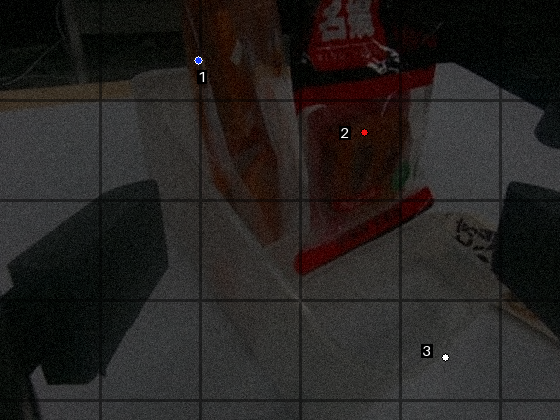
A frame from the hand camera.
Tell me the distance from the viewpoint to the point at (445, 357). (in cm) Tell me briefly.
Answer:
The point at (445, 357) sits about 23.4 centimeters away.
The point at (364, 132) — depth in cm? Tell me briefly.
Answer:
About 16.6 centimeters from the camera.
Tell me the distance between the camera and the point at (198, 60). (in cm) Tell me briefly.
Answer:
That's 14.6 centimeters.
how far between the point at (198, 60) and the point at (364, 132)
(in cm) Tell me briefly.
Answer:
Estimated: 7.4 centimeters.
